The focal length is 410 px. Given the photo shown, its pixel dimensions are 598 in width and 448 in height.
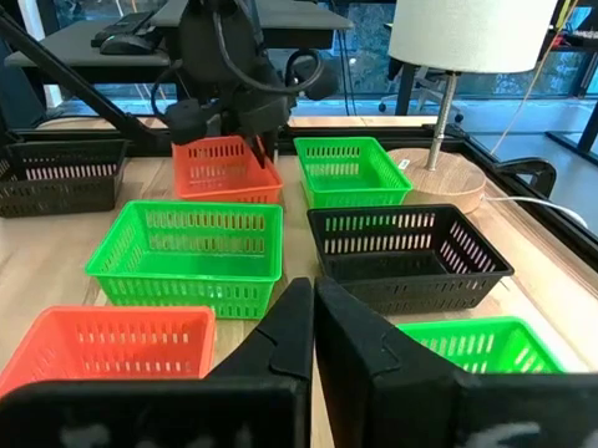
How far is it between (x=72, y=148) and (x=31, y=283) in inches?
9.05

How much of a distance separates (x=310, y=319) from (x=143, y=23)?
1164 mm

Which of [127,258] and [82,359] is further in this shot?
[127,258]

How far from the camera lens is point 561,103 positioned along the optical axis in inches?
144.64

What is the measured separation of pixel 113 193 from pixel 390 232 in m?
0.31

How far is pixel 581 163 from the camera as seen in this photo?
8.915ft

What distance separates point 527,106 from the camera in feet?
11.74

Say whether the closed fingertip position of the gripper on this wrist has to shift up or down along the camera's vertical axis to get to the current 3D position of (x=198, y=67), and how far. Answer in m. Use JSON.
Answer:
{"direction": "up", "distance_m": 0.155}

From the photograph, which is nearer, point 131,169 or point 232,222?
point 232,222

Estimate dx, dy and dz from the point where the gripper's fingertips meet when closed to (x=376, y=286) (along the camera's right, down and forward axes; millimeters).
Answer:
(58, 33, 225)

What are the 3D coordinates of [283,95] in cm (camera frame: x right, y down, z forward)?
(-1.5, -12.1, 37.9)

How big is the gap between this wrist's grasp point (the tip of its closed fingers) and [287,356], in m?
0.05

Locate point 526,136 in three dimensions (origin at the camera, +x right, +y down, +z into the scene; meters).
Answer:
(1.687, -0.654, 3.089)

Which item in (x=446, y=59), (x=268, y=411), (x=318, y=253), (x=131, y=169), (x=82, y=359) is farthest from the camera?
(x=131, y=169)

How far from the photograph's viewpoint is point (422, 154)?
57.8 cm

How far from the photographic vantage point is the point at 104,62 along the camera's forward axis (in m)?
0.85

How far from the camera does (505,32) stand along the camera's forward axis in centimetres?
39.4

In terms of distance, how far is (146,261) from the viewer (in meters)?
0.39

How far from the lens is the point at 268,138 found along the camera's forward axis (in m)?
0.47

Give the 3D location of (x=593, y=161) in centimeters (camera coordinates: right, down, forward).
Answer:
(191.3, -41.0, 271.9)

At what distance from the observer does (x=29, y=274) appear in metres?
0.37

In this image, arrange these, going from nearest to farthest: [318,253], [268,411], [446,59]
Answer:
1. [268,411]
2. [318,253]
3. [446,59]

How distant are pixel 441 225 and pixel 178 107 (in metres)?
0.30

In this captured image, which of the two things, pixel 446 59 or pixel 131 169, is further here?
pixel 131 169

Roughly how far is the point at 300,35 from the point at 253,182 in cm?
53.9

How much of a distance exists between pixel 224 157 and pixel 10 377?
1.239 feet

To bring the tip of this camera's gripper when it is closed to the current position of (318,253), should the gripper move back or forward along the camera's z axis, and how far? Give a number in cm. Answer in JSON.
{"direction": "forward", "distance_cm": 24.8}
